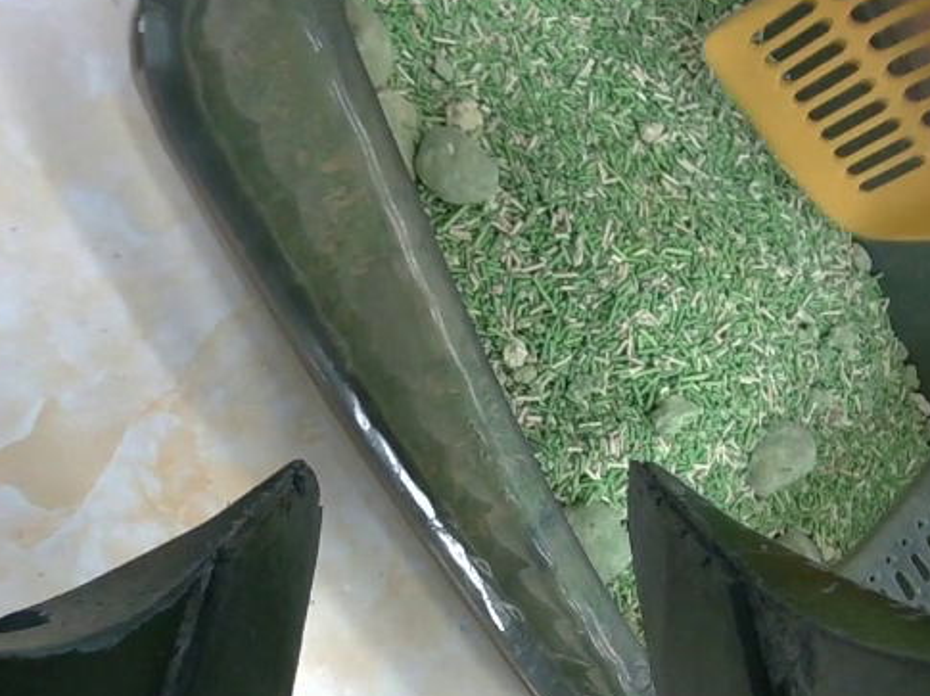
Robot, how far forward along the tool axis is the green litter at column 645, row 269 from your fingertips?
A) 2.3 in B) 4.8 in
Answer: B)
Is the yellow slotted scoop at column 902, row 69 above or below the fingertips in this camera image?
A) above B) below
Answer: A)
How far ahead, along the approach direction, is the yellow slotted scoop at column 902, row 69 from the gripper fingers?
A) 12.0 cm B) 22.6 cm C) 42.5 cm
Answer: A)
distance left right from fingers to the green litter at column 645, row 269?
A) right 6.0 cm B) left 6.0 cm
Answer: A)
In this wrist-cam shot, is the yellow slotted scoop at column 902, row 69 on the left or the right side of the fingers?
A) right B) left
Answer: A)
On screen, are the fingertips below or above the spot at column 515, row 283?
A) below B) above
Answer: A)
